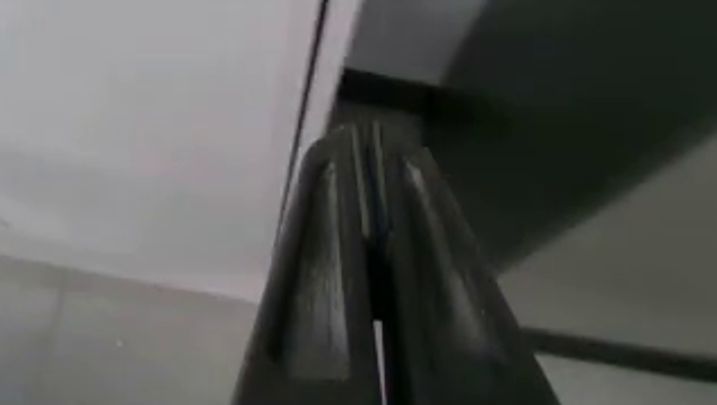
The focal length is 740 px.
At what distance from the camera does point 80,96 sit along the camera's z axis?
403 millimetres

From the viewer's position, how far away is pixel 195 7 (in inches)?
12.12

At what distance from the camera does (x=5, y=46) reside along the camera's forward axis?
1.162 feet

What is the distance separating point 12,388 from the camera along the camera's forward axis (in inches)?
35.00

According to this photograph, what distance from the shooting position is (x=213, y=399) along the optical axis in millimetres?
922
